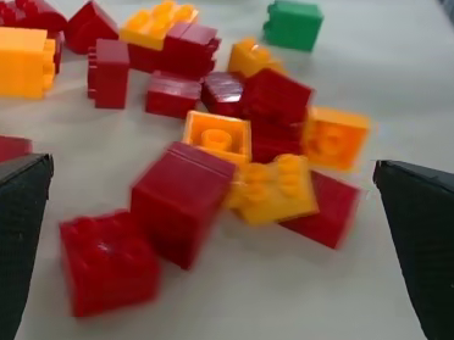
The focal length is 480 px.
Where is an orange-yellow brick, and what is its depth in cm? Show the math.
Position in the image: (333, 134)
Edges: (304, 133), (363, 145)
Size in pixels = sqrt((363 - 304)^2 + (145 - 133)^2) = 60 px
Real size ≈ 3.2 cm
Distance from the camera = focal length * real size / size in pixels = 480 * 3.2 / 60 = 25.6 cm
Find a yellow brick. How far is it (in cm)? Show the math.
Position in the image: (11, 56)
Edges: (11, 95), (15, 28)
Size in pixels = sqrt((15 - 11)^2 + (95 - 28)^2) = 67 px
Real size ≈ 3.9 cm
Distance from the camera = focal length * real size / size in pixels = 480 * 3.9 / 67 = 27.9 cm
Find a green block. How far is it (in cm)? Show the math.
Position in the image: (293, 24)
Edges: (267, 20), (320, 29)
Size in pixels = sqrt((320 - 267)^2 + (29 - 20)^2) = 54 px
Real size ≈ 4.4 cm
Distance from the camera = focal length * real size / size in pixels = 480 * 4.4 / 54 = 39.1 cm
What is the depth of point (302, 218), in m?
0.218
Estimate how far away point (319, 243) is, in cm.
22.1
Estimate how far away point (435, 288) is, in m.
0.081
